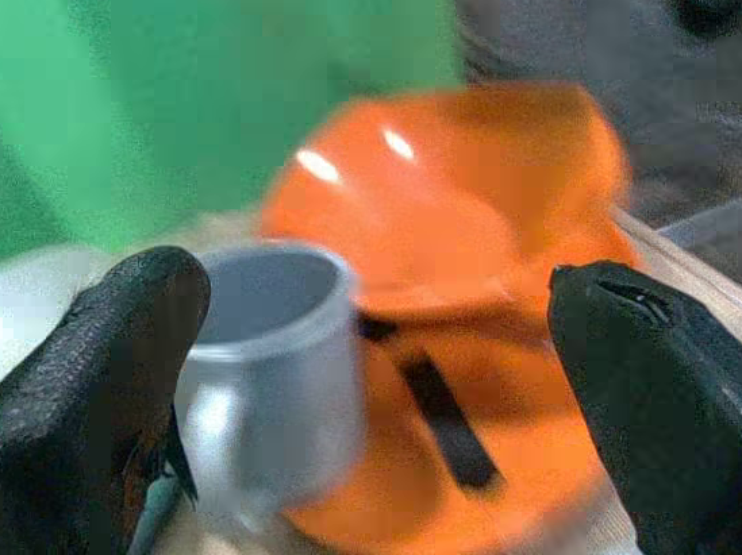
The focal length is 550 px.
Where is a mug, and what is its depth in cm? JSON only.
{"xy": [273, 366], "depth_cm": 18.5}
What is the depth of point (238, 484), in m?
0.196
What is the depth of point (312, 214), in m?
0.331
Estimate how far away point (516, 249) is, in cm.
30.4
